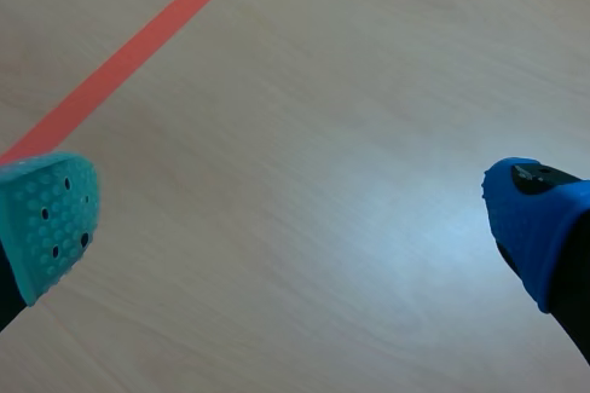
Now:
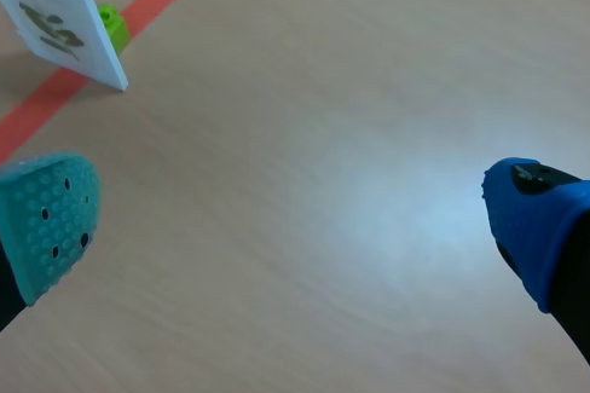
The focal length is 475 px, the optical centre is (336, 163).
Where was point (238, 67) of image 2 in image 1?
[247, 84]
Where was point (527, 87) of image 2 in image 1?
[528, 106]
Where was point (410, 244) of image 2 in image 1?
[415, 257]
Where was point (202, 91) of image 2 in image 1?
[212, 107]
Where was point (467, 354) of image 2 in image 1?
[472, 368]
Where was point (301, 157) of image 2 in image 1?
[307, 172]
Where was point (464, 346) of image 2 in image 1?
[470, 359]
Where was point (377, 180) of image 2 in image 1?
[382, 195]
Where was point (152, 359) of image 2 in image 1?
[159, 369]
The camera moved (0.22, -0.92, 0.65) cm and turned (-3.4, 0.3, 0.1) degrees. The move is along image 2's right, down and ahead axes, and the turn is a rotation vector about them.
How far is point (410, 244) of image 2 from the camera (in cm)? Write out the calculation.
In image 1: (415, 257)
Lens distortion: small
Corrected for the turn = (415, 257) rotated by (3.4, -0.3, -0.1) degrees = (412, 228)
Disparity in y = 228 - 244 = -16 px
Pixels from centre = 228 - 163 = 65 px
Depth = (focal length * move down - pixels from centre * move ahead) / disparity = (475 * (-0.92) - 65 * 0.65) / (-16) = (-437 - 42.25) / (-16) = -479.25 / (-16) = 30.0 cm
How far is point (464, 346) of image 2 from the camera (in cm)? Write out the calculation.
In image 1: (470, 359)
Lens distortion: small
Corrected for the turn = (470, 359) rotated by (3.4, -0.3, -0.1) degrees = (465, 326)
Disparity in y = 326 - 346 = -20 px
Pixels from centre = 326 - 163 = 163 px
Depth = (focal length * move down - pixels from centre * move ahead) / disparity = (475 * (-0.92) - 163 * 0.65) / (-20) = (-437 - 105.95) / (-20) = -542.95 / (-20) = 27.1 cm
